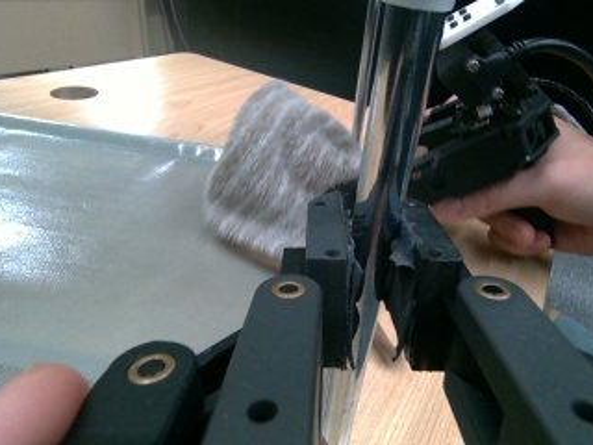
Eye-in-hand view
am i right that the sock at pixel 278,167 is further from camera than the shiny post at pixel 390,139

Yes

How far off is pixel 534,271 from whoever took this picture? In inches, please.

10.9 inches

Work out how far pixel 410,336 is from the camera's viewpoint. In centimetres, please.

8.3 centimetres

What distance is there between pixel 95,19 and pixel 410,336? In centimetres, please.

193.2 centimetres

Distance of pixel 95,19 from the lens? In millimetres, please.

1631 millimetres

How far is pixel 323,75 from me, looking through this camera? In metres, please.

1.147 metres

